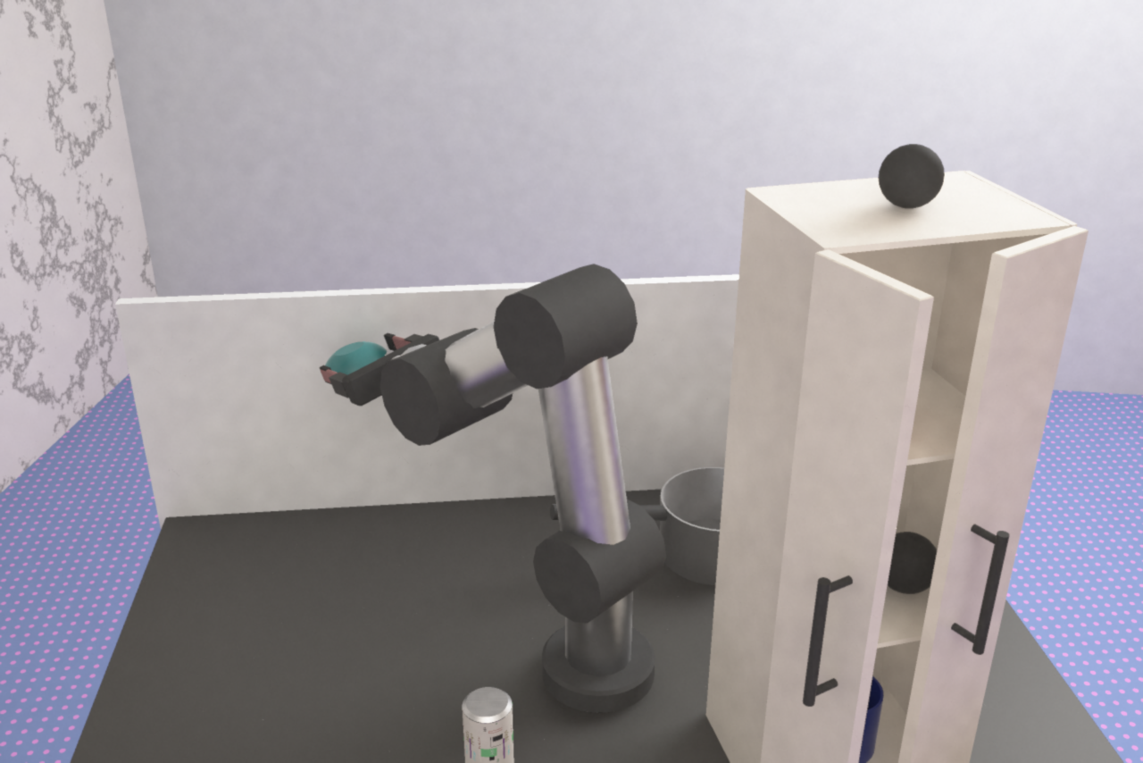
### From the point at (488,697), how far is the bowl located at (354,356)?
1.8 feet

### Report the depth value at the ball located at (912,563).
3.8 feet

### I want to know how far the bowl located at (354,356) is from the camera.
5.0 feet

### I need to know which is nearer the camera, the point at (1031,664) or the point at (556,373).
the point at (556,373)

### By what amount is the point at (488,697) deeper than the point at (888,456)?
1.0 feet

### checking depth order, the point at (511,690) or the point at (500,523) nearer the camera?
the point at (511,690)

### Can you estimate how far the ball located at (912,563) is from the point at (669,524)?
1.5 feet

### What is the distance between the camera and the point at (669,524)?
5.2 feet

